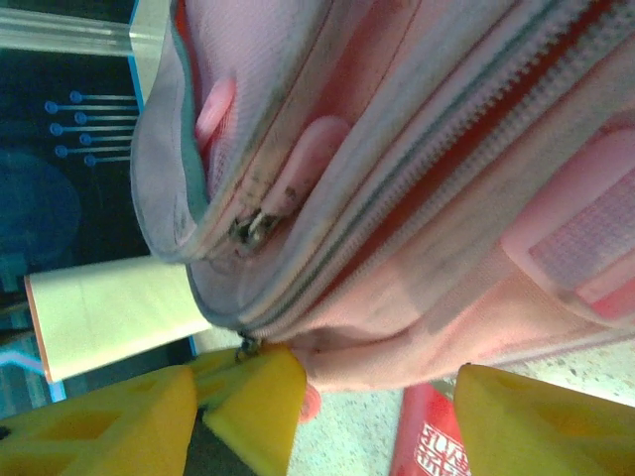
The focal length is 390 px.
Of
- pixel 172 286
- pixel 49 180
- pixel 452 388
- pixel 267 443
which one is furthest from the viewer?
pixel 49 180

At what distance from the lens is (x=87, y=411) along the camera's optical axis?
0.07 meters

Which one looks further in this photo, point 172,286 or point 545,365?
point 172,286

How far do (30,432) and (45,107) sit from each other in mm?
738

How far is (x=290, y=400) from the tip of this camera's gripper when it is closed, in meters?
0.04

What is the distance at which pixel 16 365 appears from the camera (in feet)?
1.94

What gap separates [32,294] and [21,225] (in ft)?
0.77

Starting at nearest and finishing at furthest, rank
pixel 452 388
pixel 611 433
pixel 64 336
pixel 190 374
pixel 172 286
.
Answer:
pixel 611 433, pixel 190 374, pixel 452 388, pixel 64 336, pixel 172 286

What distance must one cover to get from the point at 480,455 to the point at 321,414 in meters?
0.29

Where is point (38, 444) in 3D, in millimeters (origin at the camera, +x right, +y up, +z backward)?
(-43, -31, -60)

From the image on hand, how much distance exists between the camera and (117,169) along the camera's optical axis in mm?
680

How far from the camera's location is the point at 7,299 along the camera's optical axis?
0.45m

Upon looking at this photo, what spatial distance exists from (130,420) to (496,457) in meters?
0.07

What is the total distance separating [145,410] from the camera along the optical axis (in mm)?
69

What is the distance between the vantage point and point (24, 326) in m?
0.47

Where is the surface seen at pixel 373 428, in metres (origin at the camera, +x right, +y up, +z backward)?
(0.041, -0.139, -0.288)

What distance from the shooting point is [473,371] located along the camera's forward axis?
84 millimetres

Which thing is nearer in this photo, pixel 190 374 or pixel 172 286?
pixel 190 374

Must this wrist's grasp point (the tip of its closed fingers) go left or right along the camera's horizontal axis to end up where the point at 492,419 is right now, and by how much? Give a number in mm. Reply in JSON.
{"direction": "right", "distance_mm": 31}

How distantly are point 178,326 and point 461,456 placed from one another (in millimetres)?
418

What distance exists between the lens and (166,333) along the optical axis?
520 millimetres

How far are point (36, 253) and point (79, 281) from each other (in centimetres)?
21.9

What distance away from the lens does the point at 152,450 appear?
0.07m

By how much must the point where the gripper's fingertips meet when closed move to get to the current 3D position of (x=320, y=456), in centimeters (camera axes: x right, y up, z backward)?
(0.0, -16.8, -27.1)

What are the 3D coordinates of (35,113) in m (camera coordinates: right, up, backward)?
(-0.459, 0.208, -0.621)

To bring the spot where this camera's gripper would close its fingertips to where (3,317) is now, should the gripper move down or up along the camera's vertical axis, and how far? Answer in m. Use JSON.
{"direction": "down", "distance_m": 0.054}
